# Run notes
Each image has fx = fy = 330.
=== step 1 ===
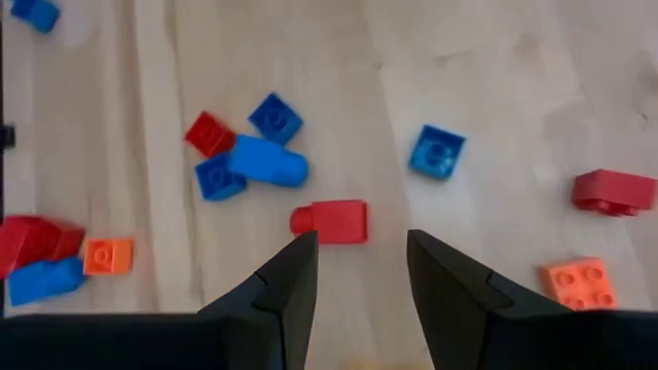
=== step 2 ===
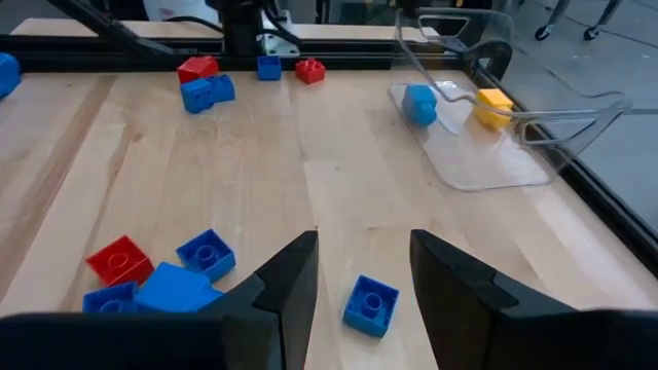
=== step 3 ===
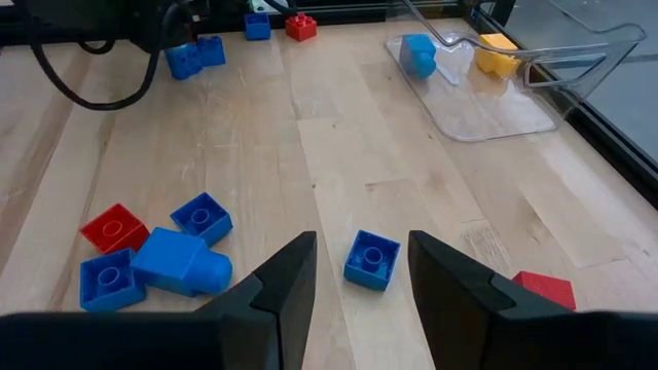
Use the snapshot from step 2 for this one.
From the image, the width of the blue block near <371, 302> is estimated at 3.3 cm.
